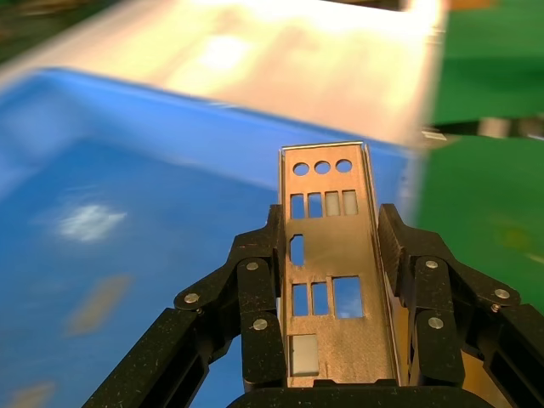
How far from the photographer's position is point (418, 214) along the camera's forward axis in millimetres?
659

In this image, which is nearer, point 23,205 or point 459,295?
point 459,295

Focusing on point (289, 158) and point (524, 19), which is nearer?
point (289, 158)

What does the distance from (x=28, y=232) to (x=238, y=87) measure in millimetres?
285

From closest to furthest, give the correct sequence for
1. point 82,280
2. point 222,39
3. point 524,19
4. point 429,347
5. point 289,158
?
point 429,347
point 289,158
point 82,280
point 222,39
point 524,19

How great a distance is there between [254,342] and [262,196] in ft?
0.783

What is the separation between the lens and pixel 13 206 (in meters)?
0.325

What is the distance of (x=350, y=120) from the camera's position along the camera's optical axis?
0.414 meters

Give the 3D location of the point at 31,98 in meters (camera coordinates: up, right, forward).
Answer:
(0.093, -0.210, 0.346)

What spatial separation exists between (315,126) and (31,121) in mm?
255

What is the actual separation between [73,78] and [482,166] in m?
0.707

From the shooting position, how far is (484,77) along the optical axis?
1168mm

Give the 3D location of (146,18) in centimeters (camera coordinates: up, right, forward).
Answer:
(30.8, -20.6, 63.6)

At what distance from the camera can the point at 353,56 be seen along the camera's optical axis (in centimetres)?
52.2

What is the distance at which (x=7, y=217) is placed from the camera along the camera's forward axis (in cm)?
31.8

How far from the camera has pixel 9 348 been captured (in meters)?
0.249

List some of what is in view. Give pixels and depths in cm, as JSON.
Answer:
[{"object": "plate", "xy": [328, 254], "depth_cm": 15.6}]

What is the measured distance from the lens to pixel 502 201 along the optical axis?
64.4 cm
